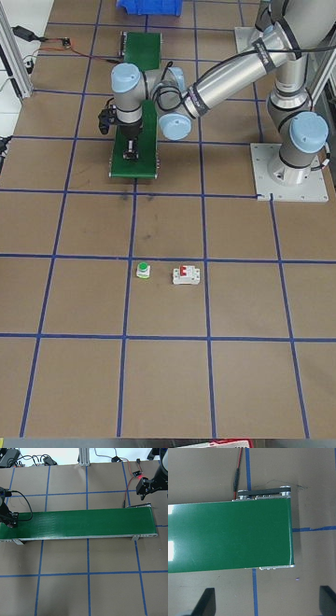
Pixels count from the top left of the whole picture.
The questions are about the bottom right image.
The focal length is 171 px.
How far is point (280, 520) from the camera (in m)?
0.39
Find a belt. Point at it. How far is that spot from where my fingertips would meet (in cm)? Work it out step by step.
Where the fingertips would meet: pixel (266, 590), depth ≈ 16.0 cm
Belt: pixel (208, 534), depth ≈ 38.0 cm
Ahead = object depth - fingertip depth = 38.0 - 16.0 = 22.0 cm
Right of the fingertips ≈ -11.3 cm
Down from the fingertips ≈ -4.2 cm
Total distance = √(ahead² + right² + down²) = √(22.0² + (-11.3)² + (-4.2)²) = 25.1 cm
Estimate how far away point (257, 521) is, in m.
0.38
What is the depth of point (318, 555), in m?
0.46
